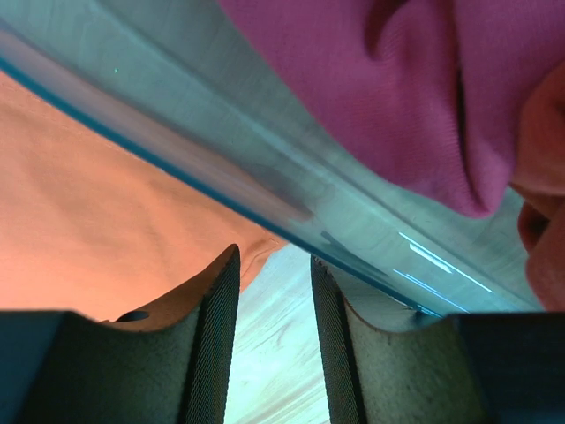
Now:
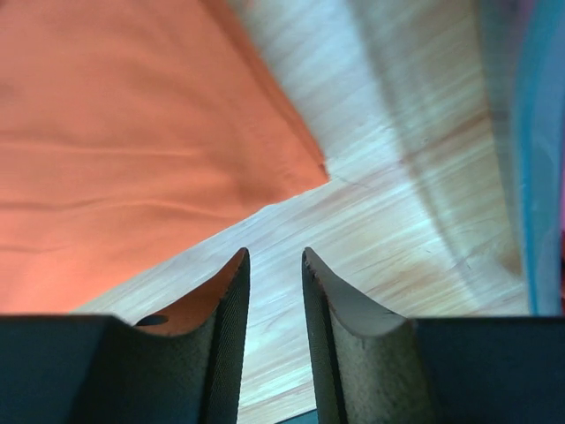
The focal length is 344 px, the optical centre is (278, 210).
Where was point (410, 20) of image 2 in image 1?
out of view
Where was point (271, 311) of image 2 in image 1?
[269, 327]
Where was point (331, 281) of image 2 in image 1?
on the gripper
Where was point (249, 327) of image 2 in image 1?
[255, 346]
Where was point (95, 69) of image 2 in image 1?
out of view
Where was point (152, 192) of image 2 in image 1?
[73, 225]
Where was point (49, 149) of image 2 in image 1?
out of view
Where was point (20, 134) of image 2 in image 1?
out of view
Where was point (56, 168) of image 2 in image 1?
out of view
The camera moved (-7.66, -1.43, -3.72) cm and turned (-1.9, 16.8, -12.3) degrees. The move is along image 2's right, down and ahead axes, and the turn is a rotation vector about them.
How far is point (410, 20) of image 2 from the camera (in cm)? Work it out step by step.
Match in image 1: out of view, so can't triangulate
Estimated depth ≈ 12.4 cm
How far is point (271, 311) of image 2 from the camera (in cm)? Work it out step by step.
Match in image 1: (269, 327)
Lens distortion: small
Corrected for the turn = (269, 327) rotated by (1.9, -16.8, 12.3) degrees = (140, 305)
Shift in x = 140 − 271 = -131 px
Pixels from centre = 140 − 278 = -138 px
Depth = (focal length × move right − pixels from centre × move ahead) ÷ shift = (344 × (-7.66) − (-138) × (-3.72)) ÷ (-131) = (-2635.04 − 513.36) ÷ (-131) = -3148.4 ÷ (-131) = 24.0 cm
